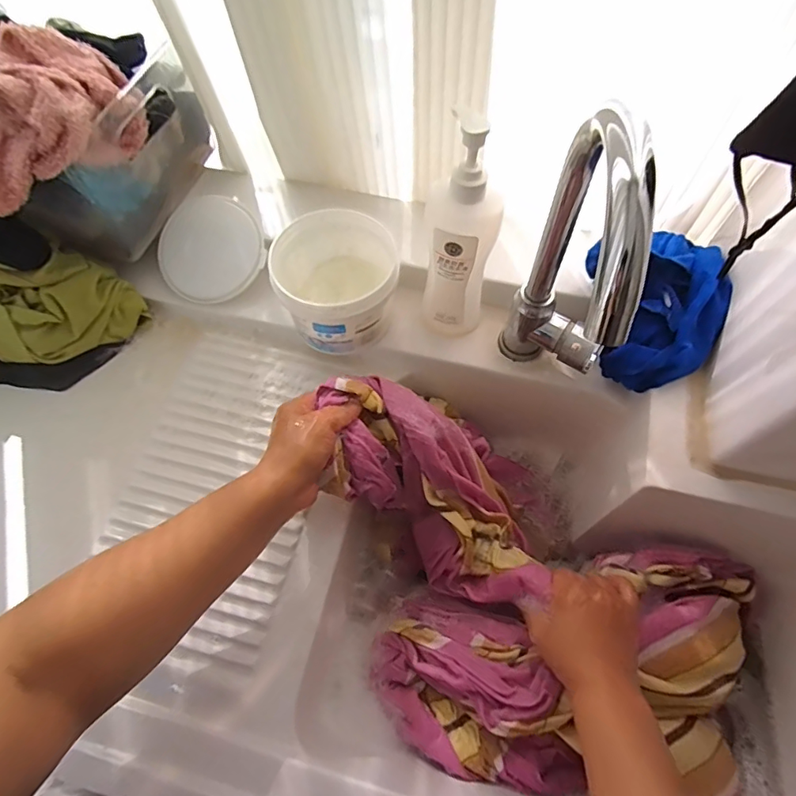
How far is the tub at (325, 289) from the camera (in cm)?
53.5
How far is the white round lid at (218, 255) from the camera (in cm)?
57.6
